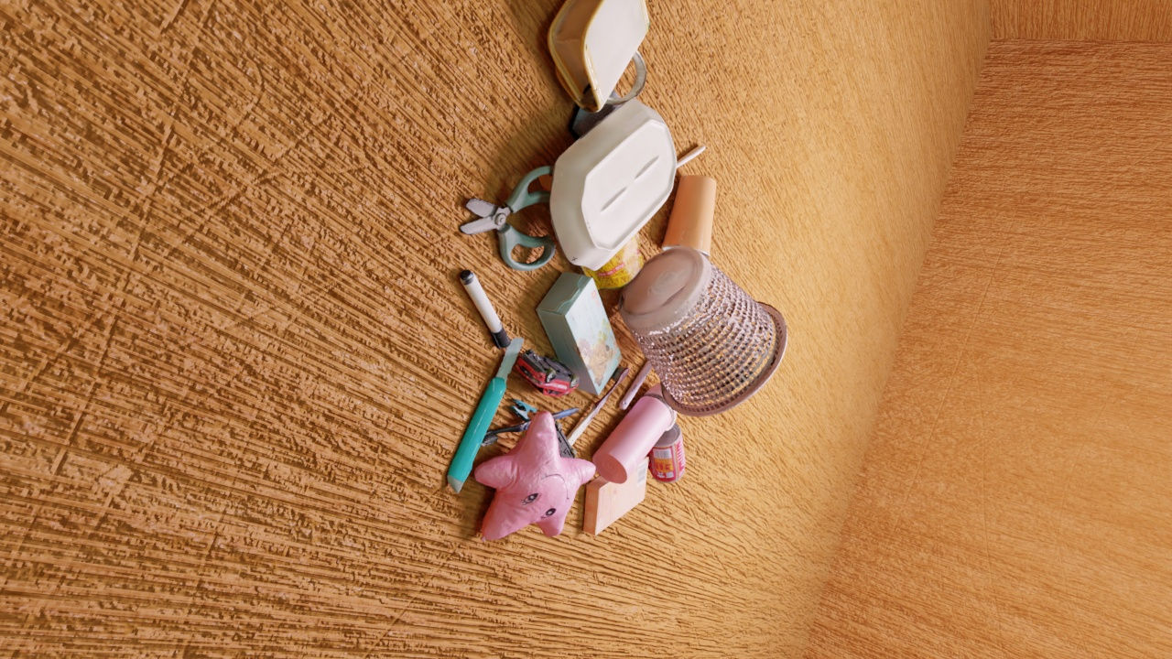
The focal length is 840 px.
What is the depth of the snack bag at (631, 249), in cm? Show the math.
Opposite edges: (575, 110), (627, 282)
Physical size parallel to the image plane ≈ 24.0 cm
Size in the image = √((627 − 575)² + (282 − 110)²) = 180 px
Depth = focal length × physical size / size in the image = 840 × 24.0 / 180 = 112.0 cm
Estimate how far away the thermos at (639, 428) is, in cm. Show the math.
Opposite edges: (664, 400), (599, 476)
Physical size parallel to the image plane ≈ 16.2 cm
Size in the image = √((664 − 599)² + (476 − 400)²) = 100 px
Depth = focal length × physical size / size in the image = 840 × 16.2 / 100 = 136.1 cm
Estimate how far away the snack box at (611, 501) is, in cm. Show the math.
Opposite edges: (647, 456), (584, 531)
Physical size parallel to the image plane ≈ 16.0 cm
Size in the image = √((647 − 584)² + (531 − 456)²) = 98 px
Depth = focal length × physical size / size in the image = 840 × 16.0 / 98 = 137.1 cm
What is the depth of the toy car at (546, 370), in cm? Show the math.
Opposite edges: (521, 352), (570, 392)
Physical size parallel to the image plane ≈ 8.4 cm
Size in the image = √((570 − 521)² + (392 − 352)²) = 63 px
Depth = focal length × physical size / size in the image = 840 × 8.4 / 63 = 112.0 cm
